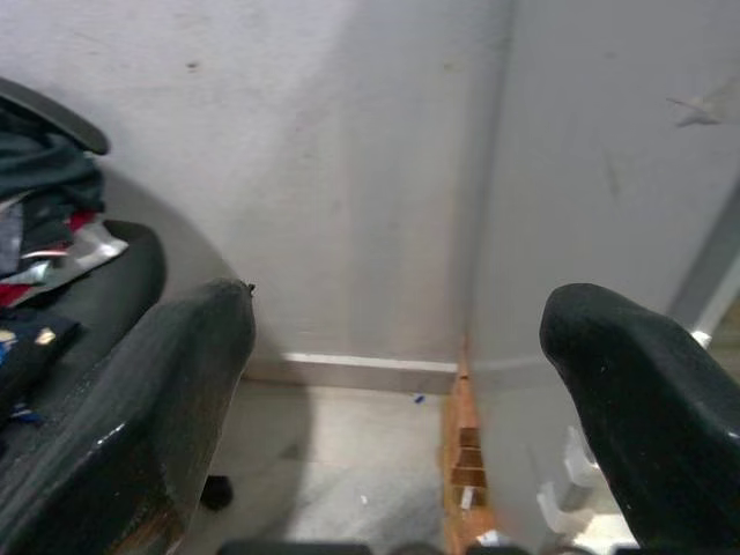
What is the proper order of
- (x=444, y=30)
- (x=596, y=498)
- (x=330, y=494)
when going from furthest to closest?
(x=330, y=494)
(x=444, y=30)
(x=596, y=498)

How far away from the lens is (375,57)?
0.60 metres

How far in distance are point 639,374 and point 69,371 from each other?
563 mm

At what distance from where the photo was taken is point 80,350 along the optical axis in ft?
1.68

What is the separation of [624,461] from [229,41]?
0.66 m

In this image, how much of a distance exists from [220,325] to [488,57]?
0.60 m

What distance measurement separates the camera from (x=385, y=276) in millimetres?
826

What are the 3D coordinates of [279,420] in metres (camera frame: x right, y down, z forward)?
(-0.185, 0.292, 0.955)

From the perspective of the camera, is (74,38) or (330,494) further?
(330,494)

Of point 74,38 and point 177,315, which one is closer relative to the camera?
point 177,315

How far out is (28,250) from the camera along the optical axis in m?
0.53

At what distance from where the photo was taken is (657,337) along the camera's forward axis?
0.233 feet

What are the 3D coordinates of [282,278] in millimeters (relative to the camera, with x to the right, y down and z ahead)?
(-157, 3, 845)

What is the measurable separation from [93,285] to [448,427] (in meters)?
0.65

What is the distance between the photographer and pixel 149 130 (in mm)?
690

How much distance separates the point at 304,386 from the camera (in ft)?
3.32

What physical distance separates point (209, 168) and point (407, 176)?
303 millimetres

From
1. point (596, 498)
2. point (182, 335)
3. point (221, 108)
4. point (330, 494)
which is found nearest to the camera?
point (182, 335)

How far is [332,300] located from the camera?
864mm

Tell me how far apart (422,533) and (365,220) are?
54.0cm

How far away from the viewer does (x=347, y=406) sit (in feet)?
3.20

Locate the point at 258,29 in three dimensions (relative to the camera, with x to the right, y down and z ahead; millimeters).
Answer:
(-142, -312, 593)

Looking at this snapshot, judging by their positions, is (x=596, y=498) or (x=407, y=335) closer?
(x=596, y=498)
